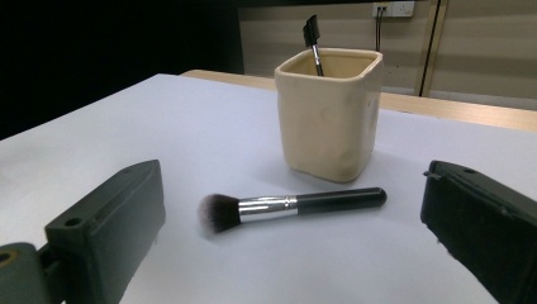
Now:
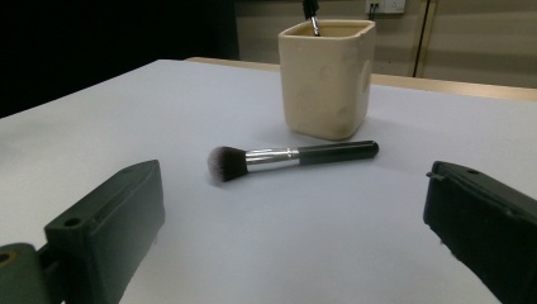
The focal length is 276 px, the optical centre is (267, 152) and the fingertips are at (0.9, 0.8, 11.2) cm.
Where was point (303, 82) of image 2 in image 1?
[303, 123]
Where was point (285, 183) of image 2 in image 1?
[282, 237]
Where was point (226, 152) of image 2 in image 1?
[217, 203]
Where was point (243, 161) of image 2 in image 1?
[236, 212]
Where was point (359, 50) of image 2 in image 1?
[364, 89]
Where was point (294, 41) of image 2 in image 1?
[292, 79]
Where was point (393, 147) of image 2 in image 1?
[401, 192]
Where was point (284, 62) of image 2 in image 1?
[281, 102]
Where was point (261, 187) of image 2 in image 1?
[255, 240]
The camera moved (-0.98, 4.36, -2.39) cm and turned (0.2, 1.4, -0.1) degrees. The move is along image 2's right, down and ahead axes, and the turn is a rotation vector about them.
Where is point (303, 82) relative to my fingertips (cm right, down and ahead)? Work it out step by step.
In image 1: (303, 123)
Lens distortion: small
Corrected for the turn = (303, 123) rotated by (-0.2, -1.4, 0.1) degrees = (296, 124)
Parallax in y = 124 - 82 = 42 px
Pixels from centre = 124 - 152 = -28 px
Depth = (focal length * move down - pixels from centre * move ahead) / parallax = (276 * 4.36 - (-28) * (-2.39)) / 42 = (1203.36 - 66.92) / 42 = 1136.44 / 42 = 27.1 cm
Right of the camera = (x - centre x) * depth / focal length = (303 - 267) * 27.1 / 276 = 3.5 cm
Down from the camera = (y - centre y) * depth / focal length = (82 - 152) * 27.1 / 276 = -6.9 cm
From the fingertips = (right, down, depth) - fingertips = (3.5, -6.9, 27.1) - (0.9, 0.8, 11.2) = (2.6, -7.7, 15.9) cm
Between the fingers? no
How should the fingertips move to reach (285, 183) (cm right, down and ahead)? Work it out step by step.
In image 1: (282, 237)
Lens distortion: small
Corrected for the turn = (282, 237) rotated by (-0.2, -1.4, 0.1) degrees = (275, 238)
Parallax in y = 238 - 183 = 55 px
Pixels from centre = 238 - 152 = 86 px
Depth = (focal length * move down - pixels from centre * move ahead) / parallax = (276 * 4.36 - 86 * (-2.39)) / 55 = (1203.36 - (-205.54)) / 55 = 1408.9 / 55 = 25.6 cm
Right of the camera = (x - centre x) * depth / focal length = (285 - 267) * 25.6 / 276 = 1.7 cm
Down from the camera = (y - centre y) * depth / focal length = (183 - 152) * 25.6 / 276 = 2.9 cm
From the fingertips = (right, down, depth) - fingertips = (1.7, 2.9, 25.6) - (0.9, 0.8, 11.2) = (0.8, 2.1, 14.4) cm
Between the fingers? no
